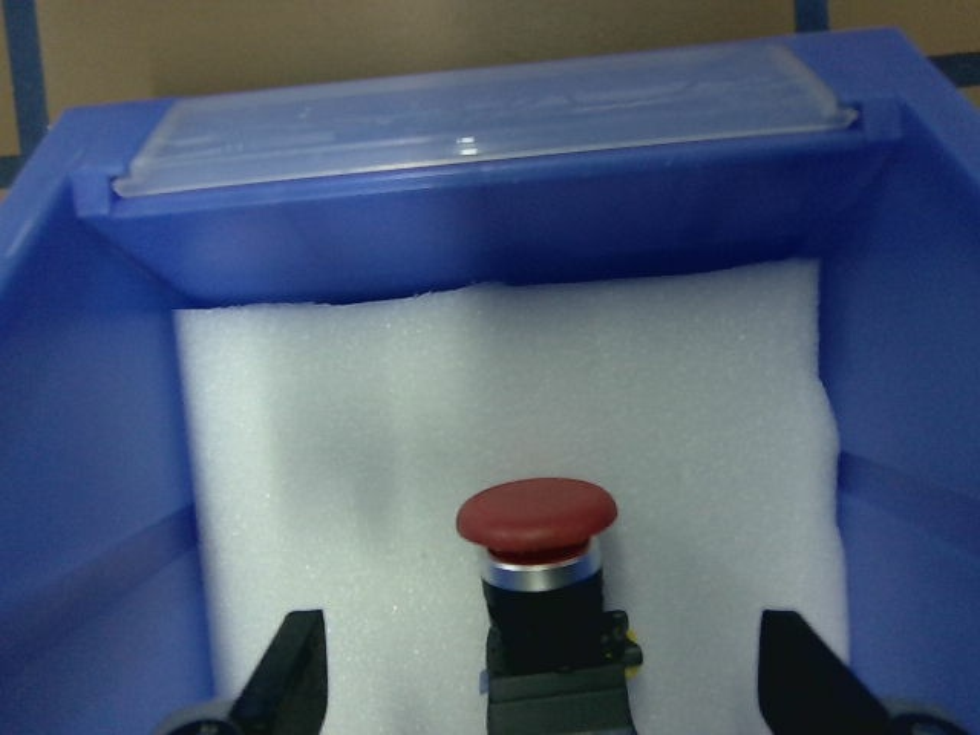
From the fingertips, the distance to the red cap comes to 1.0 inches.
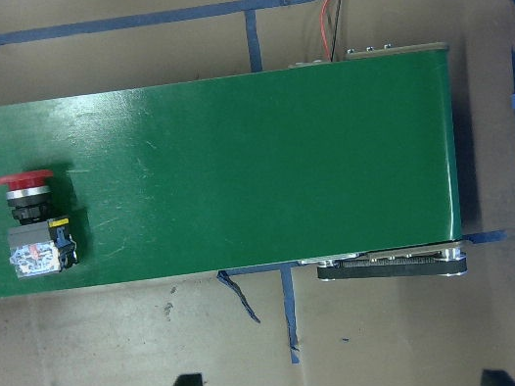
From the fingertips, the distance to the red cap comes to 12.0 inches.
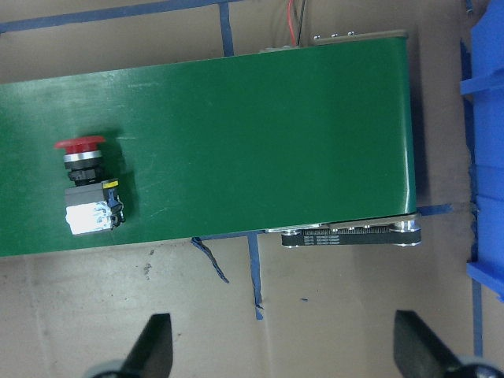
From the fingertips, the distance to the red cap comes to 9.2 inches.
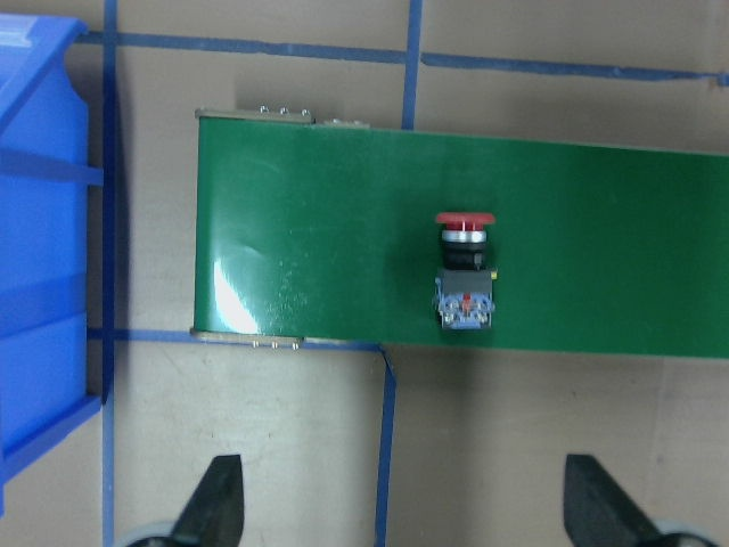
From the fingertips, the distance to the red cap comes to 9.2 inches.
